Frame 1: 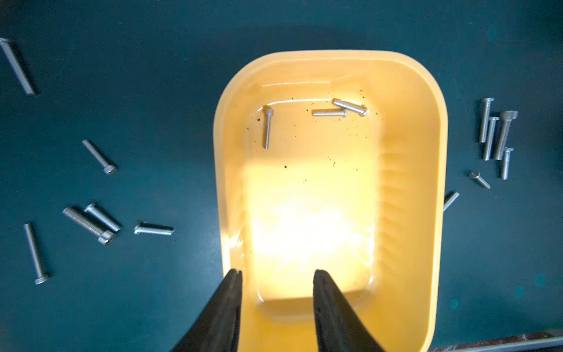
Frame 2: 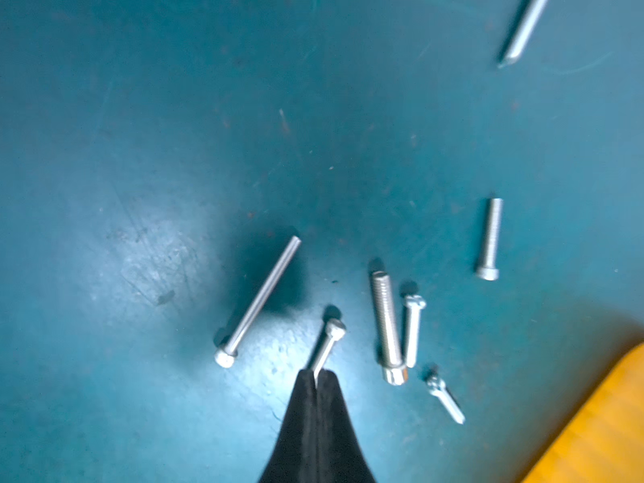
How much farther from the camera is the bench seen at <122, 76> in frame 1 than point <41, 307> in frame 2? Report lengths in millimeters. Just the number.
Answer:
87
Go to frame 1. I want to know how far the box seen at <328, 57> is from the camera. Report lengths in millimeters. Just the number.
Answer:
128
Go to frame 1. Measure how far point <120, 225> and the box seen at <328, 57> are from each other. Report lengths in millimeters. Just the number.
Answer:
232
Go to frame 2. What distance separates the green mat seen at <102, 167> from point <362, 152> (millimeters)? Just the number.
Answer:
90
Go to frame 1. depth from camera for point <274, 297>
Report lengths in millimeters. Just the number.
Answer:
212
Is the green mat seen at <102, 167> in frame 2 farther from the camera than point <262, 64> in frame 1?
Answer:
No
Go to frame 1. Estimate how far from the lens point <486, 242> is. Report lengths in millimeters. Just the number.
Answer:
223
